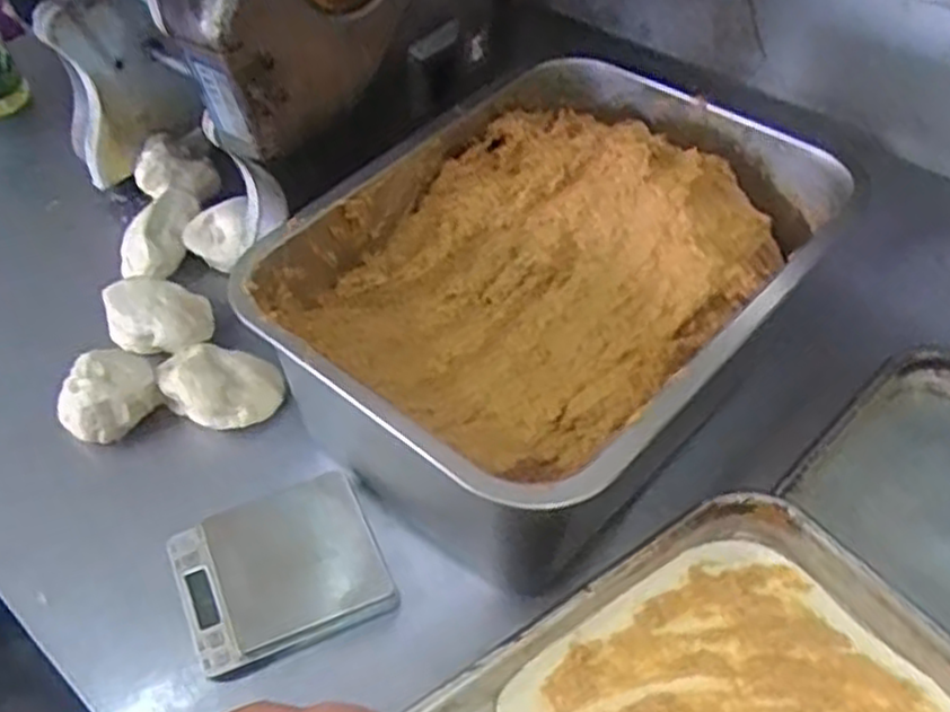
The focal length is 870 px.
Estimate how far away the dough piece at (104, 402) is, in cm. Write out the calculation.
Edges: (57, 398), (163, 399)
Actual size: about 7.8 cm
Size in pixels = sqrt((163 - 57)^2 + (399 - 398)^2) = 106 px
Depth = focal length * actual size / size in pixels = 870 * 7.8 / 106 = 64.0 cm
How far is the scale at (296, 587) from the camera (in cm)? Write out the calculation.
Edges: (184, 611), (375, 535)
Actual size: about 13.0 cm
Size in pixels = sqrt((375 - 184)^2 + (611 - 535)^2) = 206 px
Depth = focal length * actual size / size in pixels = 870 * 13.0 / 206 = 54.9 cm
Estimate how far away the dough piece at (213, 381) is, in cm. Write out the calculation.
Edges: (156, 370), (283, 402)
Actual size: about 9.7 cm
Size in pixels = sqrt((283 - 156)^2 + (402 - 370)^2) = 131 px
Depth = focal length * actual size / size in pixels = 870 * 9.7 / 131 = 64.4 cm
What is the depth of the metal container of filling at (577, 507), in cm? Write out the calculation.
Edges: (759, 121), (392, 512)
Actual size: about 35.8 cm
Size in pixels = sqrt((759 - 392)^2 + (512 - 121)^2) = 536 px
Depth = focal length * actual size / size in pixels = 870 * 35.8 / 536 = 58.1 cm
